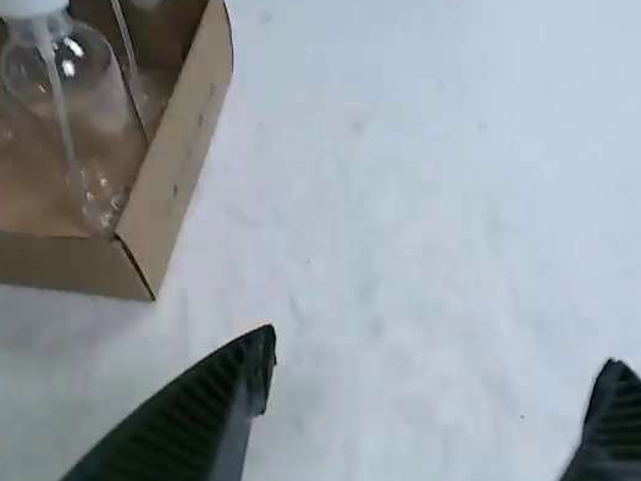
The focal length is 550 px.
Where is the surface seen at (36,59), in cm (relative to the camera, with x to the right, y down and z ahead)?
(-9.4, -6.0, 18.4)

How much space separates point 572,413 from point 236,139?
0.200 meters

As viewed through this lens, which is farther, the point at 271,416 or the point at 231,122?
the point at 231,122

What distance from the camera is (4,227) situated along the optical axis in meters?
0.254

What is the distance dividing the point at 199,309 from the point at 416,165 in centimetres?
13.0

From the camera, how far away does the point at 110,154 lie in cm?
27.5

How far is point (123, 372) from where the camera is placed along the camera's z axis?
0.728 feet

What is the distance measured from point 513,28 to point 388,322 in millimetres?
211

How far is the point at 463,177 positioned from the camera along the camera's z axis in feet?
0.914

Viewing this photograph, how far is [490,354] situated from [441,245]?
0.180 ft

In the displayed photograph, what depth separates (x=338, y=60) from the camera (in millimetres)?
321

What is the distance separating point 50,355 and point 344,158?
16.3cm

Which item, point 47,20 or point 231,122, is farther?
point 231,122

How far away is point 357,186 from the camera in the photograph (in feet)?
0.899

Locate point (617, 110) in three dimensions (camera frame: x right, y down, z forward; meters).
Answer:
(0.162, -0.071, 0.305)

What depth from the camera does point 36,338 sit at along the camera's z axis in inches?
8.98

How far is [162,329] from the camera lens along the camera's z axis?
0.763 ft

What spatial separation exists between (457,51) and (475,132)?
6.2 centimetres

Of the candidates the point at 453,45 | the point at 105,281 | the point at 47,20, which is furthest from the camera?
the point at 453,45

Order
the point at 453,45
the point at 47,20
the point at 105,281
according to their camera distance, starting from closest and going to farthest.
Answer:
the point at 47,20 < the point at 105,281 < the point at 453,45

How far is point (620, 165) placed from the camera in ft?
0.933

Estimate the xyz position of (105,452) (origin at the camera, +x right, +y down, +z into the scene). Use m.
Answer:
(-0.034, 0.033, 0.086)

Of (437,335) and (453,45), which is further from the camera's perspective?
(453,45)
